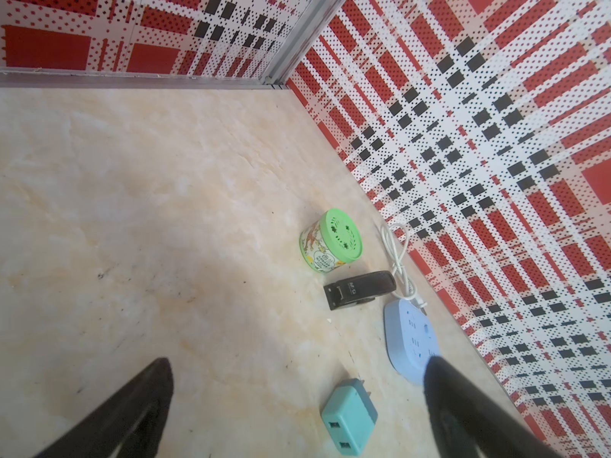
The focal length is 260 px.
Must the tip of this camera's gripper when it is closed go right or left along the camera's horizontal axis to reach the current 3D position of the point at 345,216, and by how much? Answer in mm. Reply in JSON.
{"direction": "right", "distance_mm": 57}

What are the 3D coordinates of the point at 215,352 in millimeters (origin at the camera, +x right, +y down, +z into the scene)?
(-73, 93, 207)

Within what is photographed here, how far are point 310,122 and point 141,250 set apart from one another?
16.85 inches

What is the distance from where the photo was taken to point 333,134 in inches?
23.59

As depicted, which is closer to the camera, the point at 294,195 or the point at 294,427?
the point at 294,427

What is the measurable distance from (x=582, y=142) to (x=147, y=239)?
63.4 centimetres

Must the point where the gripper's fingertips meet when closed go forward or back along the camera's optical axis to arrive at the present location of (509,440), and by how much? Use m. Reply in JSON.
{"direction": "back", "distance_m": 0.034}

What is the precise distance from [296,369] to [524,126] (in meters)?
0.522

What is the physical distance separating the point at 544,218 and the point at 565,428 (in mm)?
506

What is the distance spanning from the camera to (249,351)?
8.96 inches

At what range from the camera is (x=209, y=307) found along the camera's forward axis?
22.0cm

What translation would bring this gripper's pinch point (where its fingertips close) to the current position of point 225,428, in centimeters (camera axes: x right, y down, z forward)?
(-5.5, 8.7, 9.4)

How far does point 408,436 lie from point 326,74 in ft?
1.957

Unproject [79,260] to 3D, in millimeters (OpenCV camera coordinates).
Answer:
(-155, 20, 172)

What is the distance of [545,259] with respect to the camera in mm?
523

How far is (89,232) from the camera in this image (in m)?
0.183

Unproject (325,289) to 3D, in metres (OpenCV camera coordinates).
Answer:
(0.025, 0.071, 0.331)

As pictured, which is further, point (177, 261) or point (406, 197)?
point (406, 197)

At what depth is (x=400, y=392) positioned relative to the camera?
1.136 feet

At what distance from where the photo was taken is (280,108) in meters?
0.472

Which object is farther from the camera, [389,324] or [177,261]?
[389,324]

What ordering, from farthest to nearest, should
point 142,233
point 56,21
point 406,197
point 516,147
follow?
point 406,197 > point 516,147 > point 56,21 > point 142,233

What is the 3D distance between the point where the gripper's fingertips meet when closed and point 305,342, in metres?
0.190

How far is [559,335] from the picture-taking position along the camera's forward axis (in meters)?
0.569

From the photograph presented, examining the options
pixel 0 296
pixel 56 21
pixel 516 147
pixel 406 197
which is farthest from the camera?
pixel 406 197

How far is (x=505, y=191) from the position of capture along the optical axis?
1.656ft

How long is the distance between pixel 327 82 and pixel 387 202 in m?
0.285
